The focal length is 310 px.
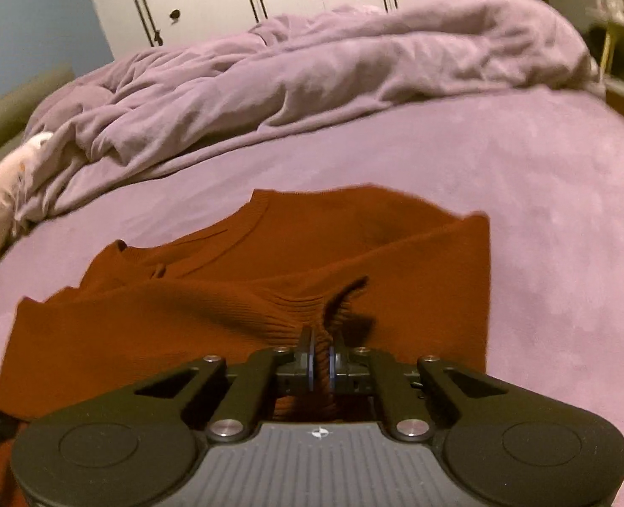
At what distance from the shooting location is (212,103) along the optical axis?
43.9 centimetres

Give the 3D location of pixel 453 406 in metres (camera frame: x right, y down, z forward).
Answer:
(0.032, 0.035, 0.061)

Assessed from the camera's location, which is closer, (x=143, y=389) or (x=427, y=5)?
(x=143, y=389)

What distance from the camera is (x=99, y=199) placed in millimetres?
509

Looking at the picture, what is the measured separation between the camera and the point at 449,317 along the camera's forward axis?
0.439 ft

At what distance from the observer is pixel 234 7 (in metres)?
1.53

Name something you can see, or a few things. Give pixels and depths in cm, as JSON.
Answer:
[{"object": "ribbed cuff", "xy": [307, 314], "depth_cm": 15.5}]

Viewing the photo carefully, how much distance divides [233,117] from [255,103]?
0.04 m

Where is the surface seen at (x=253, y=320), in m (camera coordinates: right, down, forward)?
(-0.030, 0.034, 0.157)

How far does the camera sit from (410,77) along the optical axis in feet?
1.29

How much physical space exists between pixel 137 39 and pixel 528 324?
2.63 metres

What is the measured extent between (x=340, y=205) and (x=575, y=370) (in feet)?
0.66

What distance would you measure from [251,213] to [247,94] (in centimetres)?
25.4

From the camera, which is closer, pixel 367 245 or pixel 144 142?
pixel 367 245

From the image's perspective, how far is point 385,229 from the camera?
0.22 metres

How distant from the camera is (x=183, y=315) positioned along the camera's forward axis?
0.17 meters

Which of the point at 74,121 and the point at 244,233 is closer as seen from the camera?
the point at 244,233

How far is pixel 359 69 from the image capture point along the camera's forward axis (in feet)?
1.31
